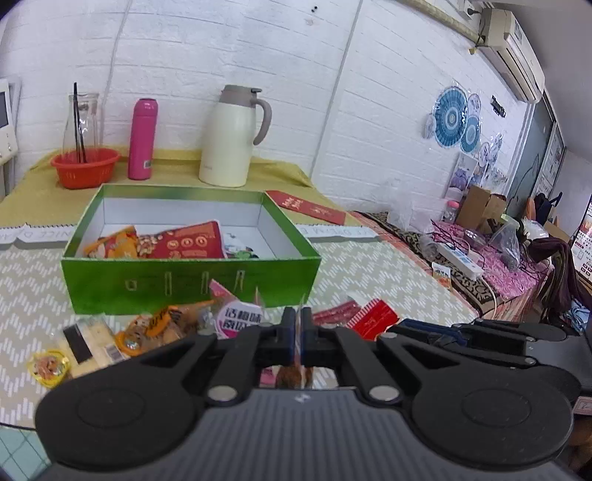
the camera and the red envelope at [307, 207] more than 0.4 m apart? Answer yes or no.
yes
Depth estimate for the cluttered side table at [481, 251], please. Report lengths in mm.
Somewhere near 1058 mm.
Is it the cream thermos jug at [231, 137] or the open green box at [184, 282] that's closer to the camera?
Looks like the open green box.
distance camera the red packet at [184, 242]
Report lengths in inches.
Maybe 12 in.
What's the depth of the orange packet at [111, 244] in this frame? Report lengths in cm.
The camera is 26 cm from the orange packet at [111, 244].
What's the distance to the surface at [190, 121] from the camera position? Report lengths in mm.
Roughly 647 mm.
